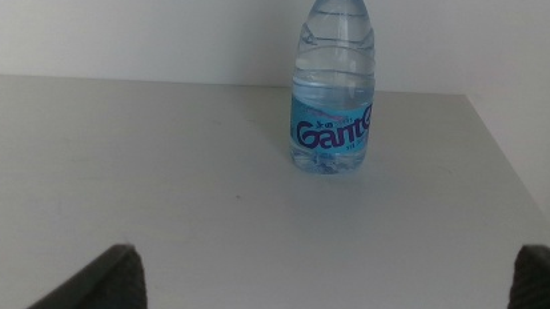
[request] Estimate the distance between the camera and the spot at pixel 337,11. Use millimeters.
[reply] 460
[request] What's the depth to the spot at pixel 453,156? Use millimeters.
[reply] 553
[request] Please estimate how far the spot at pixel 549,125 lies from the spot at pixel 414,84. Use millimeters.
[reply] 176
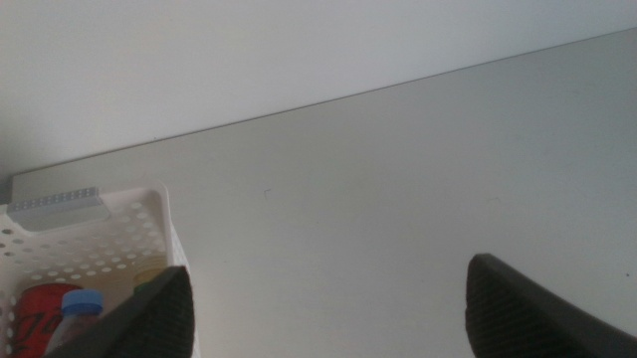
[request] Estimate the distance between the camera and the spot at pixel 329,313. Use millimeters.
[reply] 461
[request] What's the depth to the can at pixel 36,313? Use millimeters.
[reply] 413
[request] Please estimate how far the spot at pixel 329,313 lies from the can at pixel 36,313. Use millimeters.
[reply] 274
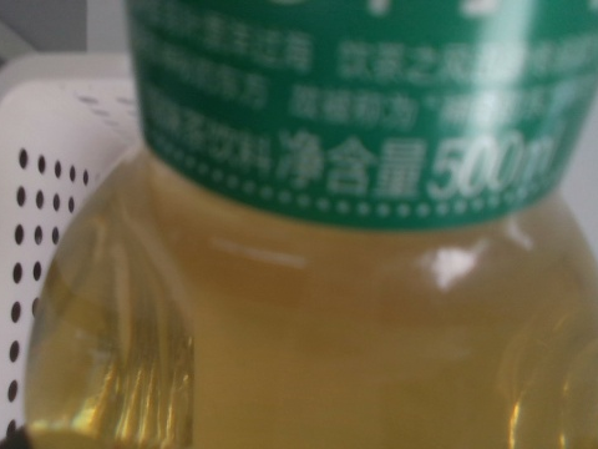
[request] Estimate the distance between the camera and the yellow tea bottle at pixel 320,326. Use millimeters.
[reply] 226
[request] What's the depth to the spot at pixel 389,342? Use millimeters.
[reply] 233
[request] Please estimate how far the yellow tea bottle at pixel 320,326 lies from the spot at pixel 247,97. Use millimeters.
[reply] 121
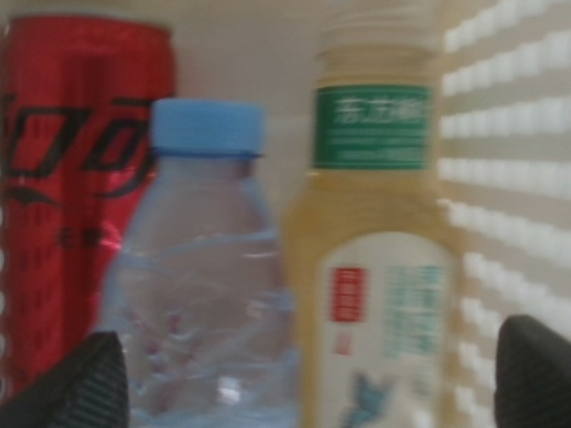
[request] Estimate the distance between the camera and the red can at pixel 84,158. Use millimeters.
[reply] 212
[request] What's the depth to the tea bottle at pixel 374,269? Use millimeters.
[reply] 198
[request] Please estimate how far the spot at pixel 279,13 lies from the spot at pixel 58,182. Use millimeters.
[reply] 106
